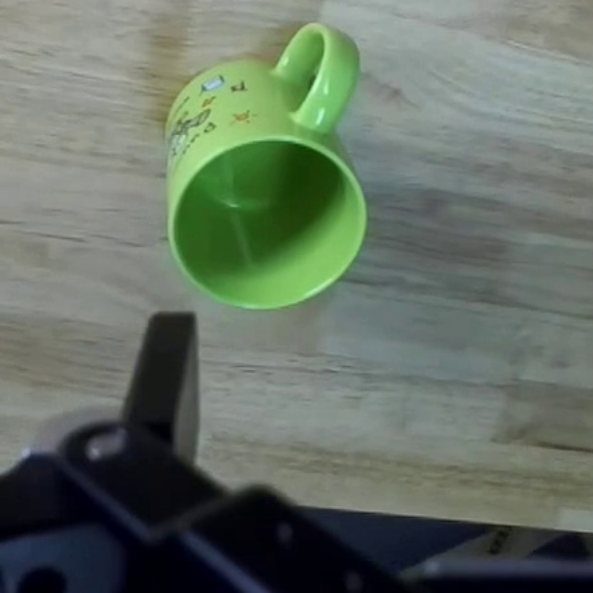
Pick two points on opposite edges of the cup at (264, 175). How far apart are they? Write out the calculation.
Actual size ≈ 11.8 cm
Opposite edges: (259, 61), (270, 308)
Apparent size = sqrt((270 - 259)^2 + (308 - 61)^2) = 247 px
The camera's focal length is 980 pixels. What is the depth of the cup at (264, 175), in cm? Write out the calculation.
Depth = focal length * actual size / apparent size = 980 * 11.8 / 247 = 46.8 cm
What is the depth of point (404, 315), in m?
0.572
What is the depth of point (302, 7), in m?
0.472
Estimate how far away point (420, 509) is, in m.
0.656
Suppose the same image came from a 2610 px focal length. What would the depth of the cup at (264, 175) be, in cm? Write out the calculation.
Depth = focal length * actual size / apparent size = 2610 * 11.8 / 247 = 124.7 cm
